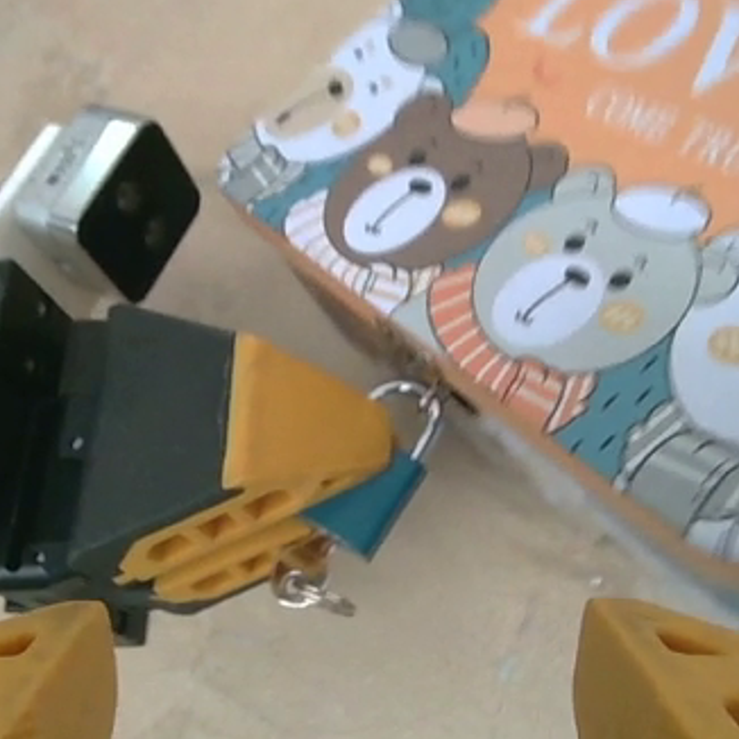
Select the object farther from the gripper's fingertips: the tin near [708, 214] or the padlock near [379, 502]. The tin
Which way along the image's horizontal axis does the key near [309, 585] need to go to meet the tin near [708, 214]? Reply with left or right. Right
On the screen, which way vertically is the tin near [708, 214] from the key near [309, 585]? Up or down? Up
